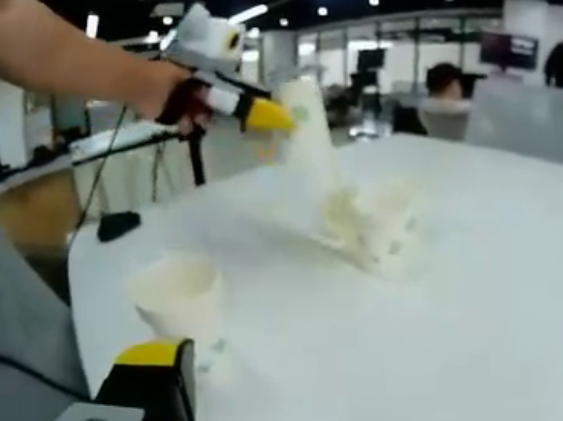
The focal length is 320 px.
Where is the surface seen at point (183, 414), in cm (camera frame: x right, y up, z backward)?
(-3.3, -5.8, -7.9)

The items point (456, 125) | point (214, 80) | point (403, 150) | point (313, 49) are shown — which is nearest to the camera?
point (214, 80)

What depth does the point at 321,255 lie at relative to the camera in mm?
432

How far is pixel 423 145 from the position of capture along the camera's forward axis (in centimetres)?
101.0

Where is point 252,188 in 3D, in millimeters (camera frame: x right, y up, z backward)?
(-66, 48, -724)

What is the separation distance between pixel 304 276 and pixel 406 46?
5.93m

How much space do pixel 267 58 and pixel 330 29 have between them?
1.26 m

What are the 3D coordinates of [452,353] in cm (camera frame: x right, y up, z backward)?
(14.4, -13.1, -24.0)

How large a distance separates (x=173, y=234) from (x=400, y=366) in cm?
42.5

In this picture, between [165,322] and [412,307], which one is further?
[412,307]

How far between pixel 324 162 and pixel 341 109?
5.56 metres

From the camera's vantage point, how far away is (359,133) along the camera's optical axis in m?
5.21

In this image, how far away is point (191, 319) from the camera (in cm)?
21.2

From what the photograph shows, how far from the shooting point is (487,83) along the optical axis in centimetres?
93.7

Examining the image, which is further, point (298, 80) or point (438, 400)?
point (298, 80)

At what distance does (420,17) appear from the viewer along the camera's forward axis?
4.72 meters

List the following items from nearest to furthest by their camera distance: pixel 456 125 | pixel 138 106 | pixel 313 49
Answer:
pixel 138 106 → pixel 456 125 → pixel 313 49

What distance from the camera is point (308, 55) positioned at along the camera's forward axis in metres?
5.44

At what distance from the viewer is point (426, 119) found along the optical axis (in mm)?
1900

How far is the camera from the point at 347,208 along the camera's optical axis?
0.39 meters

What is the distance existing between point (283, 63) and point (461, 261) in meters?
5.82

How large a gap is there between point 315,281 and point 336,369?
0.14 metres

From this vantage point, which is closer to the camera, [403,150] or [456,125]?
[403,150]
